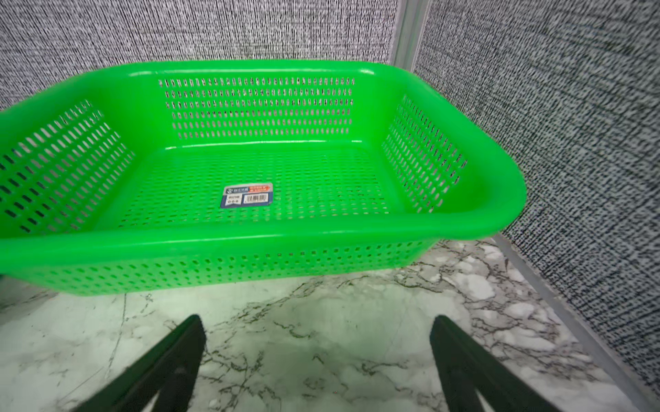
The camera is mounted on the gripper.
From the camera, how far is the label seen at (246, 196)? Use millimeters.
Approx. 261 millimeters.

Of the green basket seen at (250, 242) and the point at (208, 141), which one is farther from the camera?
The point at (208, 141).

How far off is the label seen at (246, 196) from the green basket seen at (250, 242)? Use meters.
Approx. 0.160 meters.

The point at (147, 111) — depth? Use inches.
Approx. 11.3 inches.

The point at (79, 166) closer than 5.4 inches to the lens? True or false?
False.

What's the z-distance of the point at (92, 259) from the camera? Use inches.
Approx. 4.2 inches.

